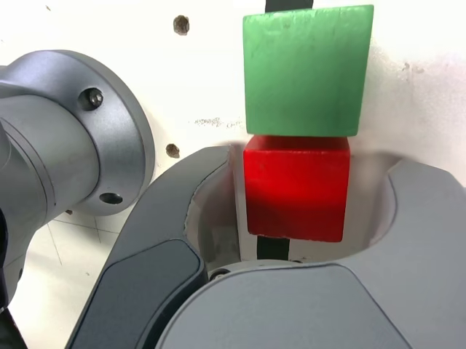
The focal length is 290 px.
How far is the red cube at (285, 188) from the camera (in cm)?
11.2
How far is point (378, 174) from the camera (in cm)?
14.0
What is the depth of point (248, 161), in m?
0.111
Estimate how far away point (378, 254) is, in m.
0.063
